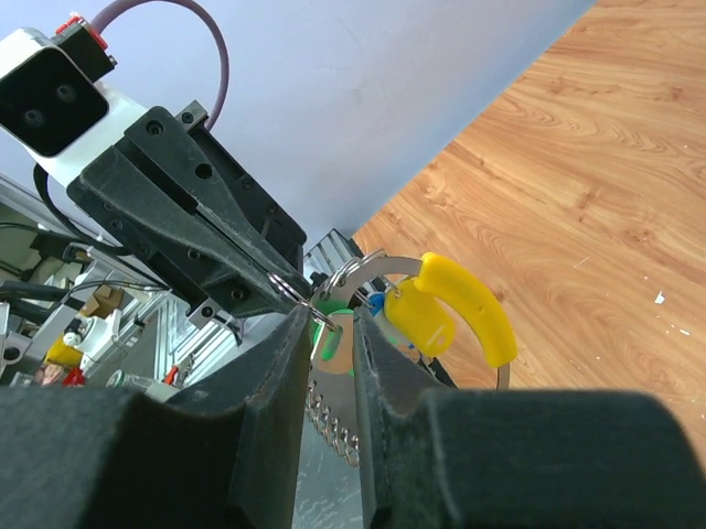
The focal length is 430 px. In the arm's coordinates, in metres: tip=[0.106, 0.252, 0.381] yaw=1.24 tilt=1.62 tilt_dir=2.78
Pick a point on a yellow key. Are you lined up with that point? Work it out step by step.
Yellow key: at (413, 311)
Spot straight below the gripper: (607, 524)
Error right in the picture ≈ 0.013 m, after correcting for the viewing angle (in raw pixels, the point is left of the landing spot)
Error up in the picture ≈ 0.017 m
Picture right, in the arm's axes = (cos(yaw), sin(yaw)) = (cos(1.24), sin(1.24)) = (0.325, 0.946)
Picture up, in the arm's axes = (-sin(yaw), cos(yaw)) = (-0.946, 0.325)
Move = error right × picture right + error up × picture up = 0.013 × (0.325, 0.946) + 0.017 × (-0.946, 0.325) = (-0.012, 0.018) m
Target = tip + move = (0.106, 0.252) + (-0.012, 0.018) = (0.094, 0.270) m
Distance to move = √((-0.012)² + 0.018²) = 0.022 m
Lined up (within 0.02 m)? 0.022 ≥ 0.02, so no
